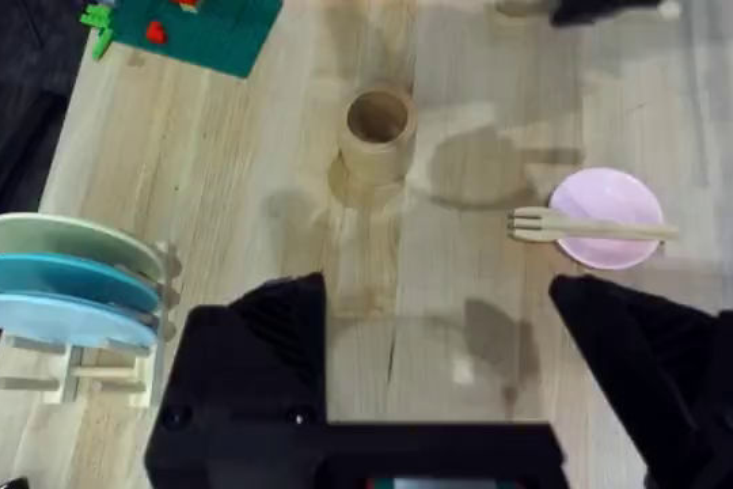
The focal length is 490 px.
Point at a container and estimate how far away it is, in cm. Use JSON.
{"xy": [375, 129], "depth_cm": 39.2}
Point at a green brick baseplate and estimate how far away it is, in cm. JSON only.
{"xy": [189, 29], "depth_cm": 46.5}
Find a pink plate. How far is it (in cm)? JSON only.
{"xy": [610, 204], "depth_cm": 37.3}
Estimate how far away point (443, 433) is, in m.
0.091
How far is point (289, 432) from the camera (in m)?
0.100
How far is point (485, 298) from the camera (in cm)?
36.9
